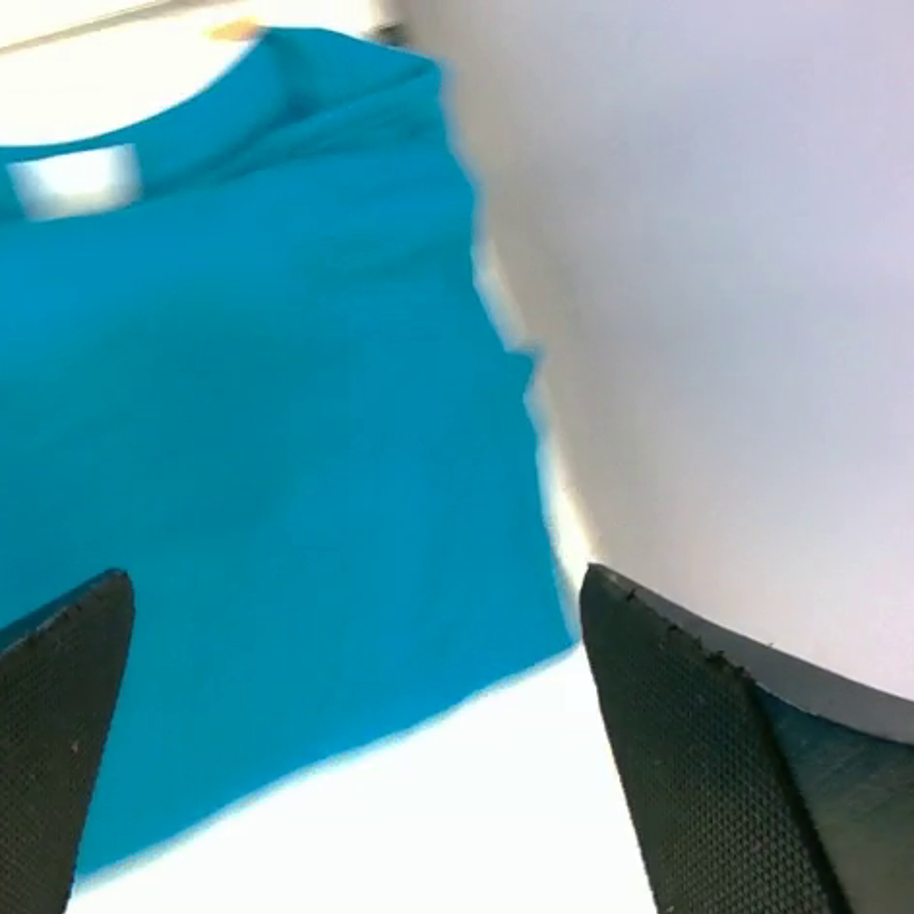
<question>How far apart are the fingertips and the small pale label?
A) 7.0 centimeters
B) 11.1 centimeters
C) 17.4 centimeters
D) 27.4 centimeters</question>
<answer>C</answer>
<question>how far left or right do the fingers have to go to be in line with the t-shirt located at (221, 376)
A) left 4.6 centimeters
B) right 4.6 centimeters</question>
<answer>A</answer>
<question>Would the t-shirt remain out ahead of the end effector after it moves 5 centimeters forward?
A) No
B) Yes</question>
<answer>B</answer>
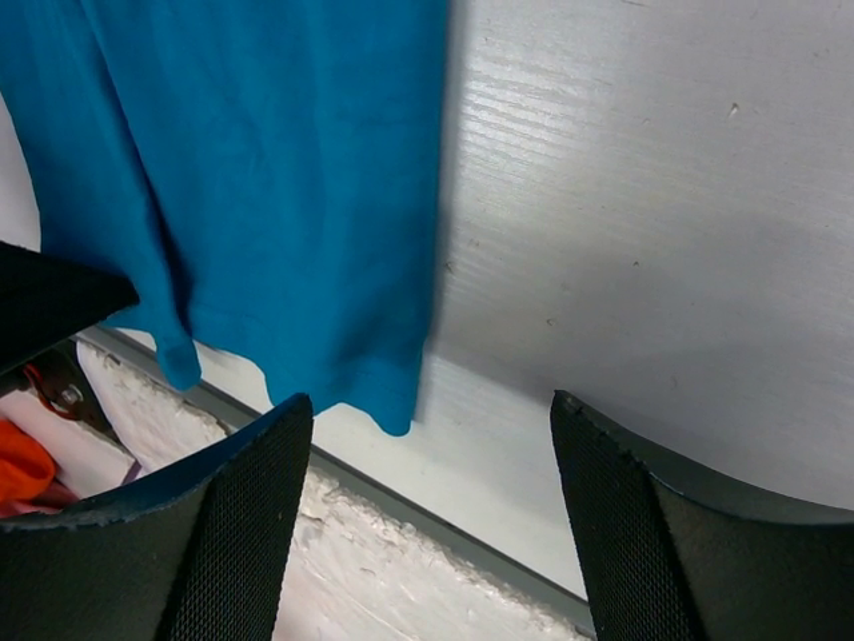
<question>How far apart are the fingertips and the t-shirt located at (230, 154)?
A) 9.5 centimeters
B) 6.0 centimeters</question>
<answer>A</answer>
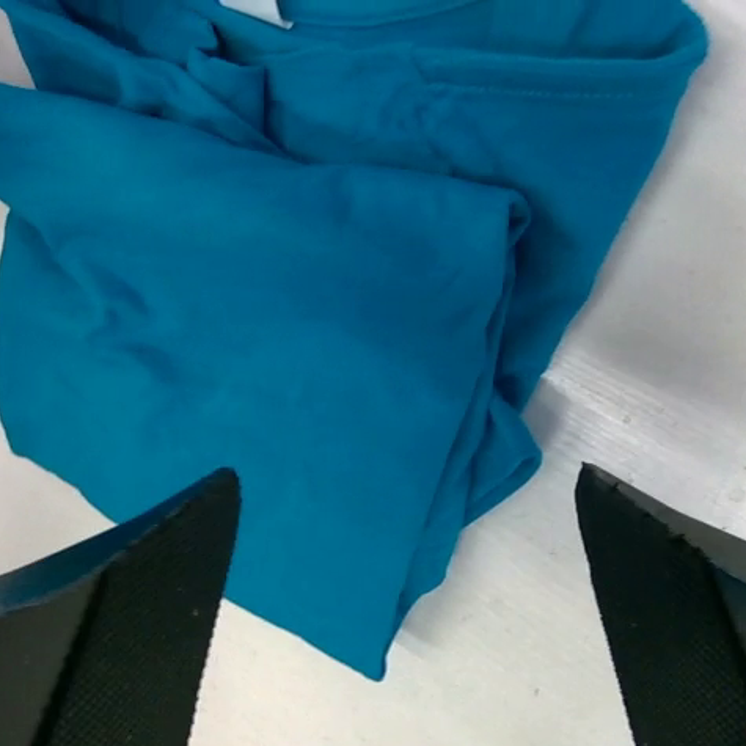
<question>How far apart are the fingertips and the t-shirt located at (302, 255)?
A) 7.5 centimeters
B) 1.9 centimeters
C) 3.0 centimeters
D) 4.7 centimeters</question>
<answer>A</answer>
